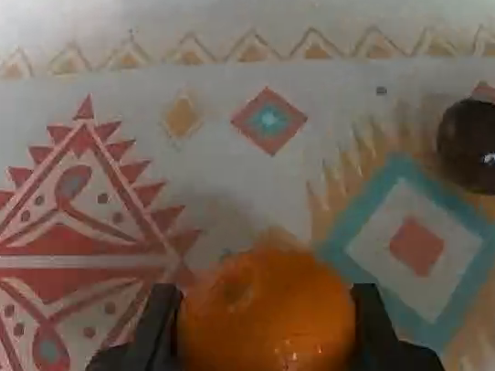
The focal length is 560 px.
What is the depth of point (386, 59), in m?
0.182
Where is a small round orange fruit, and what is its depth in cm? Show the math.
Position in the image: (265, 327)
Edges: (177, 333), (354, 333)
Apparent size = 354 - 177 = 177 px
Actual size ≈ 3.4 cm
Depth = focal length × actual size / apparent size = 560 × 3.4 / 177 = 10.8 cm
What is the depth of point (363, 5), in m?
0.199
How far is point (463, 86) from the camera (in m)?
0.175
